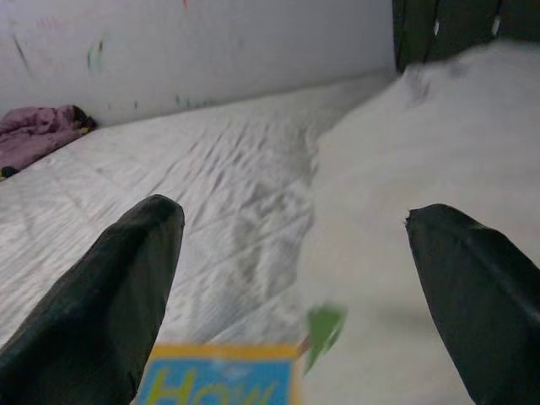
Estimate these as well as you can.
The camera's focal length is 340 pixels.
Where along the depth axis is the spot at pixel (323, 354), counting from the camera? Its depth is about 19.2 centimeters.
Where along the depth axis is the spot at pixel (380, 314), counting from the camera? Its depth is about 17.2 centimeters.
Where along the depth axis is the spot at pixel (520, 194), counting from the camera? Its depth is about 17.0 centimeters.
